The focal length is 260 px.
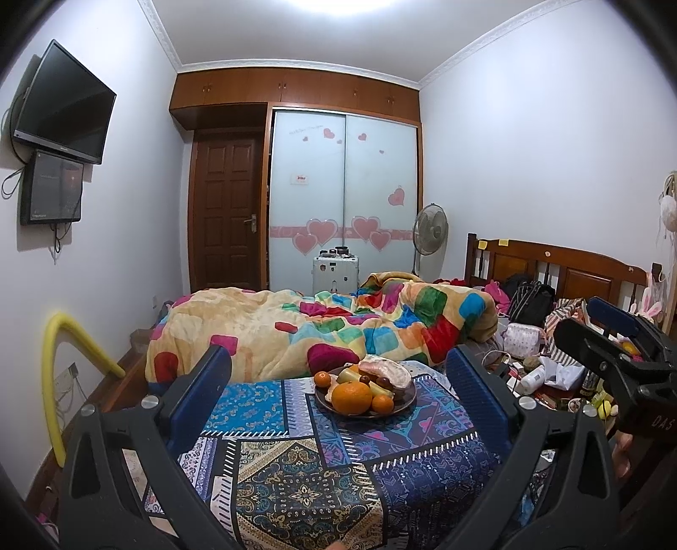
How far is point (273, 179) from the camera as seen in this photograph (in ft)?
7.063

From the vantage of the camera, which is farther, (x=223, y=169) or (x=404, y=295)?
(x=223, y=169)

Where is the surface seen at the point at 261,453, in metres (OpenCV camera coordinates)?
(-0.114, 0.266, 0.303)

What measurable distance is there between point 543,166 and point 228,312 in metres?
1.781

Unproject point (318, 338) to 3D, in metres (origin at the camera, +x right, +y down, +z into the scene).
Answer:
(-0.060, 0.193, 0.747)

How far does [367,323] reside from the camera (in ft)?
3.018

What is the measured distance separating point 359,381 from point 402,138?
2530mm

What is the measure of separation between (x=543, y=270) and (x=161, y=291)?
9.709 feet

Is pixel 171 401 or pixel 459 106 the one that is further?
pixel 459 106

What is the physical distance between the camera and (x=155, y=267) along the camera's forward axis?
74.69 inches

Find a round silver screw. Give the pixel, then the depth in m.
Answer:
[149,401], 0.063 m

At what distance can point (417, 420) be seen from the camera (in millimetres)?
384

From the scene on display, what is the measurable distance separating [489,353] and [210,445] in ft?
3.094

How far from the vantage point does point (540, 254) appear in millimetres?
1159

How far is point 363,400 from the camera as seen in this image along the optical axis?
37.1 centimetres

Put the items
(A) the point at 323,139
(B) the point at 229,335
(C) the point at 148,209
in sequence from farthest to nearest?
1. (A) the point at 323,139
2. (C) the point at 148,209
3. (B) the point at 229,335

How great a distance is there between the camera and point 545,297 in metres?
0.986

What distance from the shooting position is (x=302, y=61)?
6.201 ft
